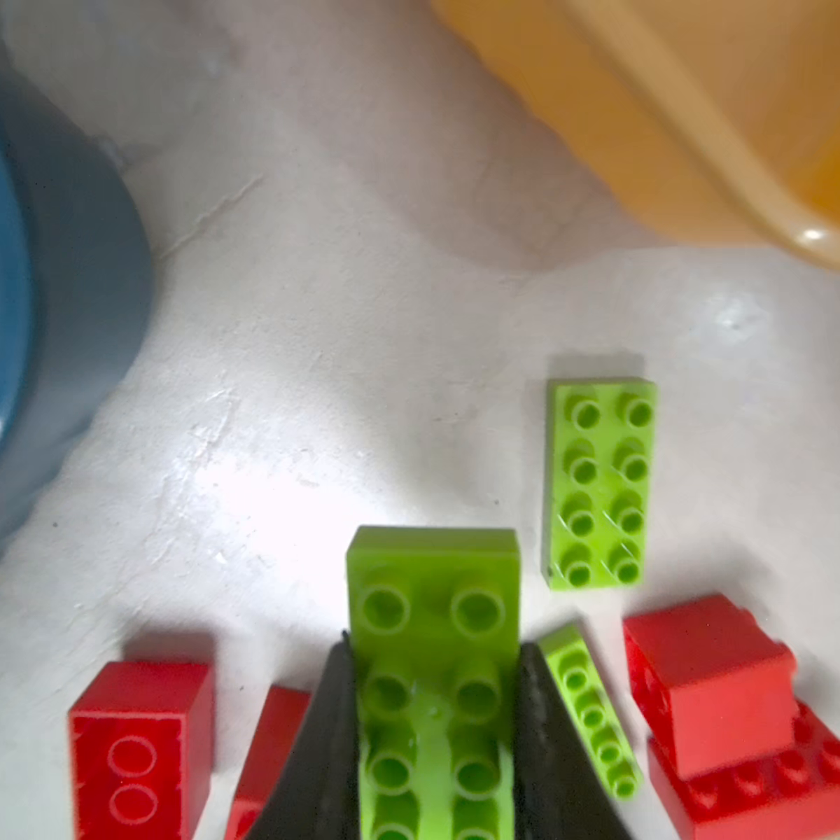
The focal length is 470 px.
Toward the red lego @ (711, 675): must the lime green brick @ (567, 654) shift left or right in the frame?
right

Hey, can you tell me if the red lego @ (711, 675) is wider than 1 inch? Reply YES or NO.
YES

